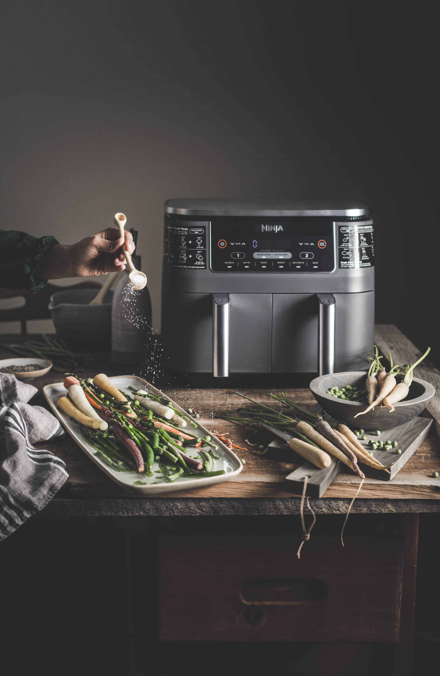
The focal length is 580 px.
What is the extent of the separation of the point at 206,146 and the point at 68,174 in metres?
0.79

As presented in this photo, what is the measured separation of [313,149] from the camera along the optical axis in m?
3.12

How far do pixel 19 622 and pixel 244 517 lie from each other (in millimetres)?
989

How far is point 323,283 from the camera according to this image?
143 centimetres

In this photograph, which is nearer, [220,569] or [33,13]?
[220,569]

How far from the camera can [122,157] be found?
10.6 feet

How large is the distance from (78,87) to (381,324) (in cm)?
215

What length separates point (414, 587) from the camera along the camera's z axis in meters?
1.10

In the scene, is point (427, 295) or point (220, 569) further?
point (427, 295)

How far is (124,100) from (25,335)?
1.71 m

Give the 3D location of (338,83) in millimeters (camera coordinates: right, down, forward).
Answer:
(618, -1321, 3021)

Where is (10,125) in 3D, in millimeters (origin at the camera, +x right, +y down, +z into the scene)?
(-1163, -1184, 3230)

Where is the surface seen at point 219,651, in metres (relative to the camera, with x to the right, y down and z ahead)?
(0.00, 0.72, 1.34)

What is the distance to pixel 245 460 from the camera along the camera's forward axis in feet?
3.59

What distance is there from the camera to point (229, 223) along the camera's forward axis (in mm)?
1413

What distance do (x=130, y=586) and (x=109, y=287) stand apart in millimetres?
989

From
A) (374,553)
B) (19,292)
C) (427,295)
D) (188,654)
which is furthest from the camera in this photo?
(427,295)

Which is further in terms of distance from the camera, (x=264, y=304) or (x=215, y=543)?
(x=264, y=304)

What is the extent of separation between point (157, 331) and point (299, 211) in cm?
223

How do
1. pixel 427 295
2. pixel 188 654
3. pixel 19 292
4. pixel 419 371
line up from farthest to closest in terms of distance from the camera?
pixel 427 295 > pixel 19 292 > pixel 419 371 > pixel 188 654

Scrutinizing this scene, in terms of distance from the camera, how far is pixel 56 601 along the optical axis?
181cm

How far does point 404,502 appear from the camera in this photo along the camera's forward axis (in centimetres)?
100

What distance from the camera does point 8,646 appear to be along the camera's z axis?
1679 mm
